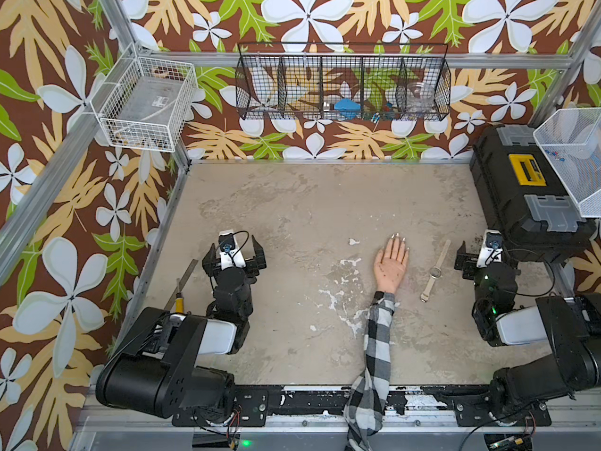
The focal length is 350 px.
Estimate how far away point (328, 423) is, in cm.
74.8
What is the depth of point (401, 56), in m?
0.944
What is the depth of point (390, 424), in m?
0.747
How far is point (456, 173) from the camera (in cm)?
120.0
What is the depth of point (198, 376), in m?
0.561
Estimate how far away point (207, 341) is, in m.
0.558
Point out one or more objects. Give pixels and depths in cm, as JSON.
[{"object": "black wire basket with compartments", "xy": [309, 81], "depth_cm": 100.1}, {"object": "black yellow tool case", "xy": [530, 215], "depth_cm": 86.9}, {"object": "aluminium frame rail back", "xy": [226, 54], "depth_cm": 94.9}, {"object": "white wire basket", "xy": [144, 104], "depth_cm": 86.6}]
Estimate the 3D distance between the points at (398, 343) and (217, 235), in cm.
59.5
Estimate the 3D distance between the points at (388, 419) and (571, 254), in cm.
65.3
